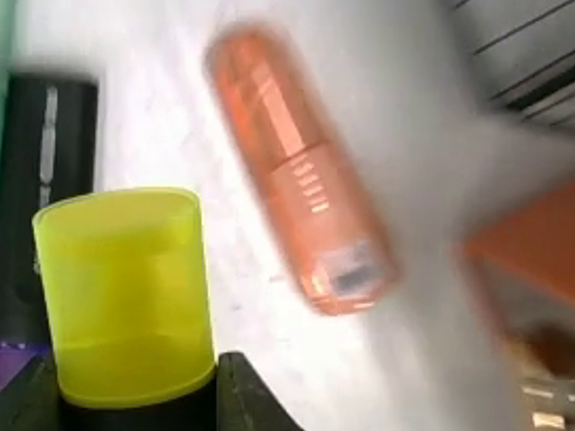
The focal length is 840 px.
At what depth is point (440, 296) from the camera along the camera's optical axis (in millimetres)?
267

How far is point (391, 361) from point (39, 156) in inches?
4.95

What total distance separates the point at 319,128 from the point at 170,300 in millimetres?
125

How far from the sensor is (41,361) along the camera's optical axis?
0.434ft

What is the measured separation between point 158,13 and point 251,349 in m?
0.10

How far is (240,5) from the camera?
0.24 m

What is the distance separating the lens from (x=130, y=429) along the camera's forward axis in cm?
12.4

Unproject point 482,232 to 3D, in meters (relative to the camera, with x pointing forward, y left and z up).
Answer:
(0.256, -0.056, -0.005)

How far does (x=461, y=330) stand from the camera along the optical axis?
27.1 centimetres

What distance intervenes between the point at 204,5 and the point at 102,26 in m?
0.03

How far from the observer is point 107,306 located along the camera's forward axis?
117 millimetres

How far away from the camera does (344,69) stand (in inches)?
9.71

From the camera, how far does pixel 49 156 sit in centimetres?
21.8

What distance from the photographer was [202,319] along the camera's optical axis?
0.12 m

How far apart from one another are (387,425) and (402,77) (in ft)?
0.35

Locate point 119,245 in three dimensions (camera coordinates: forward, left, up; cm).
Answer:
(11.4, 2.3, -0.4)

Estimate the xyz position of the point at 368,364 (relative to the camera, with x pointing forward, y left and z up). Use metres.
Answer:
(0.265, -0.024, -0.046)
